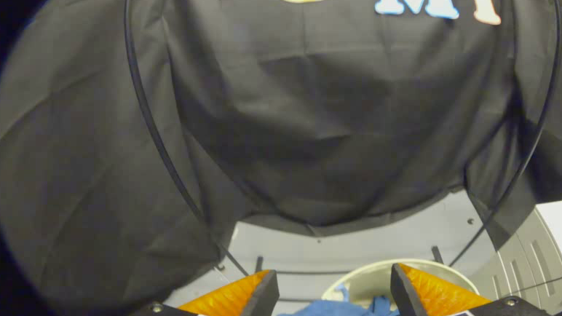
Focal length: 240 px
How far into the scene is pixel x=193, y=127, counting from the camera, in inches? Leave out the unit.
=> 36.1
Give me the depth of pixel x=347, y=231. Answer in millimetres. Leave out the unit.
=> 1006
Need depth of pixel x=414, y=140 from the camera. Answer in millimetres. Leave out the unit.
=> 824
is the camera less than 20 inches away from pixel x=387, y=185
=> no
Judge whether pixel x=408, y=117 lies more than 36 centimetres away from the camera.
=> yes
